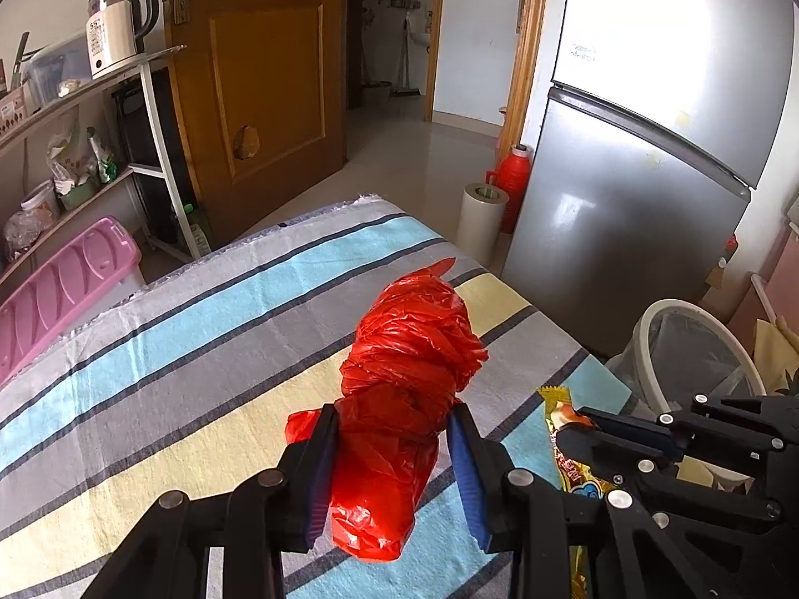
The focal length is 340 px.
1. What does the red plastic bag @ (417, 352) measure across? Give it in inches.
1.5
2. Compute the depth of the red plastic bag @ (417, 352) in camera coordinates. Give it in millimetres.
113
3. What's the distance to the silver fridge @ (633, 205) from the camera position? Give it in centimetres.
53.3
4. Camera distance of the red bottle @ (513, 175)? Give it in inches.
39.3
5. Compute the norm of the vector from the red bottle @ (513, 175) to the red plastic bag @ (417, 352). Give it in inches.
42.6
